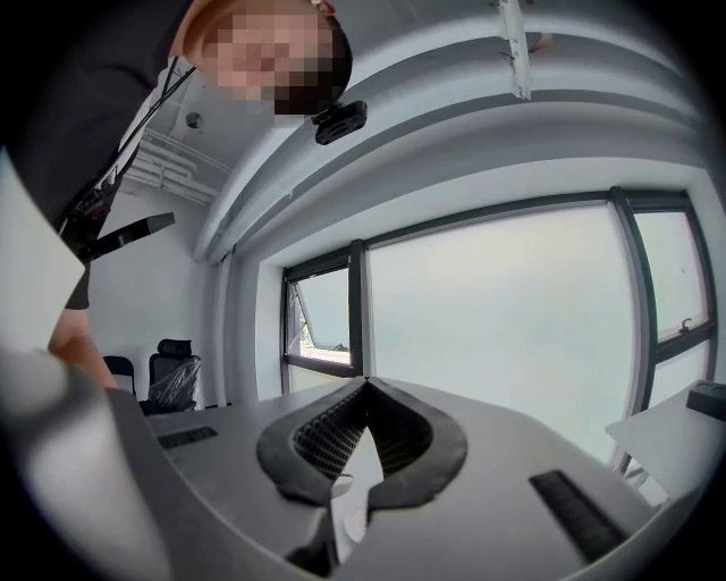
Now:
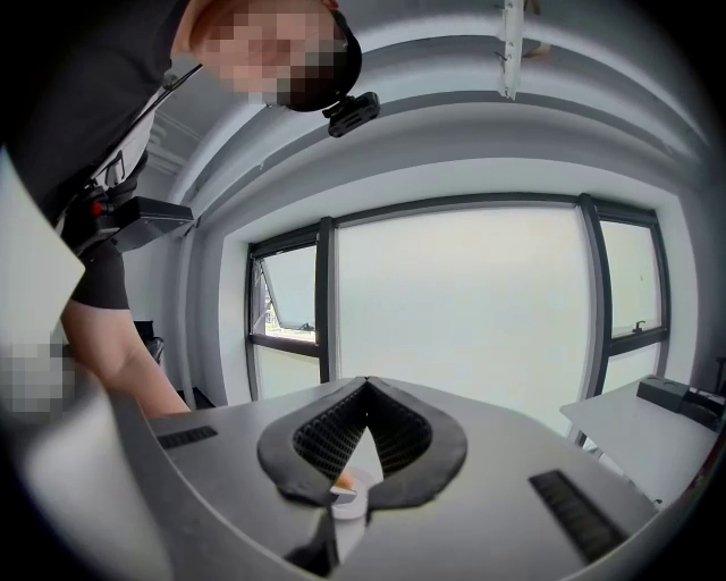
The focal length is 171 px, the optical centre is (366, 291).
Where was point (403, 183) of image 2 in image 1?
[430, 200]
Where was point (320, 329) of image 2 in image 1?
[354, 349]
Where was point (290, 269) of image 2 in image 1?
[324, 291]
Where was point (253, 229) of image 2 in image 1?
[286, 254]
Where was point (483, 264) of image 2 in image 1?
[520, 276]
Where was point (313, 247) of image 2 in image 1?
[345, 270]
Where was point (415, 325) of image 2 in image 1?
[453, 344]
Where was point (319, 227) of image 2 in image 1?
[350, 250]
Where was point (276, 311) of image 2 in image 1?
[310, 332]
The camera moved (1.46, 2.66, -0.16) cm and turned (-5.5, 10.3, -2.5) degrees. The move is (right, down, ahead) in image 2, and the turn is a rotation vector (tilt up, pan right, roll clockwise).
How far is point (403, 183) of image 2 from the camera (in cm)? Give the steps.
Match in image 1: (430, 200)
Lens distortion: too large to triangulate
Depth by eye ≈ 71.6 cm
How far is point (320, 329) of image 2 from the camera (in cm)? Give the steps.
Match in image 1: (354, 349)
Lens distortion: small
With the camera's turn undone = (354, 349) rotated by (5.5, -10.3, 2.5) degrees = (321, 331)
Disparity in y = 331 − 329 = 2 px, too small to triangulate
Depth by eye ≈ 102.8 cm
